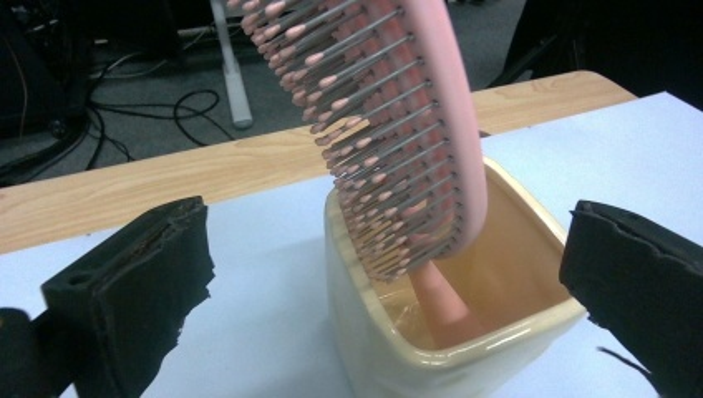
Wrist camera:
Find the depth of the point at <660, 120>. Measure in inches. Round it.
Maybe 15 inches.
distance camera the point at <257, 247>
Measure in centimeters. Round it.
That's 26 centimeters.
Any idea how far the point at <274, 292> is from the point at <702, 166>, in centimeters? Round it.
40 centimeters
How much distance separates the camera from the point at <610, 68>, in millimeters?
About 1073 millimeters.
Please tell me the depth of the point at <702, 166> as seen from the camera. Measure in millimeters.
Roughly 329 millimeters.
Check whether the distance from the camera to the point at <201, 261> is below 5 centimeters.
nope
